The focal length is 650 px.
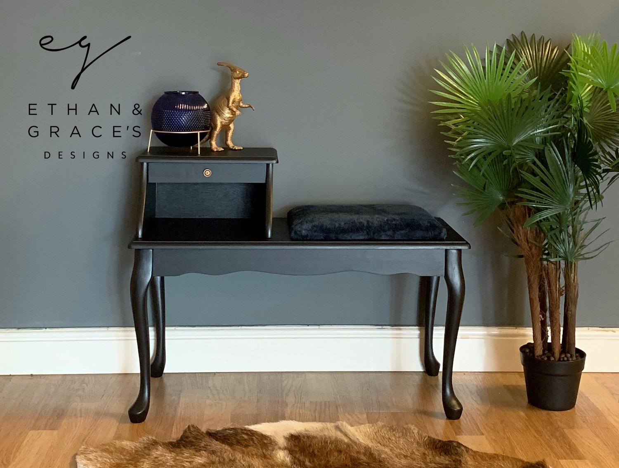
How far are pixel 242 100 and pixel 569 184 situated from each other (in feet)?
4.01

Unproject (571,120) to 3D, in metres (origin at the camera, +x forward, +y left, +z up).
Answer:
(2.16, -0.88, 0.38)

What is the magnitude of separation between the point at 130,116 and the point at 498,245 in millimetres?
1578

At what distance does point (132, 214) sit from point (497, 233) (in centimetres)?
150

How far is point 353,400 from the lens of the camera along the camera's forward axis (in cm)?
248

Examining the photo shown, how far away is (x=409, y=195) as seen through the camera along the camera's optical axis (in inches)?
104

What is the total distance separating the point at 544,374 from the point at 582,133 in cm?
90

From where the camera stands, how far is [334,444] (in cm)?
211

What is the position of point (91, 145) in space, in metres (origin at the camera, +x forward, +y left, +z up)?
(2.54, 0.85, 0.35)

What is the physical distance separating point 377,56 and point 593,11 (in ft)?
2.80

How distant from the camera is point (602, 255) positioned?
2.71 metres

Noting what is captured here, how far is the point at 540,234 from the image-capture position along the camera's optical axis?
2361 millimetres

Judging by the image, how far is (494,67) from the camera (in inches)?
85.2

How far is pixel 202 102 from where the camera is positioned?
2.36m

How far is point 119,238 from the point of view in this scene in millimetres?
2625

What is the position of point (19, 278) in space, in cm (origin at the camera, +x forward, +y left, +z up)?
(263, 118, -18)

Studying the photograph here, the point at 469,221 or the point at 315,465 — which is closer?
the point at 315,465

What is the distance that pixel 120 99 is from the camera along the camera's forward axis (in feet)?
8.26

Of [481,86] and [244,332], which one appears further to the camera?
[244,332]

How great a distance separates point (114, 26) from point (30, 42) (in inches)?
12.6

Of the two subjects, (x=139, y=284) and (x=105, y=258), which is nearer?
(x=139, y=284)
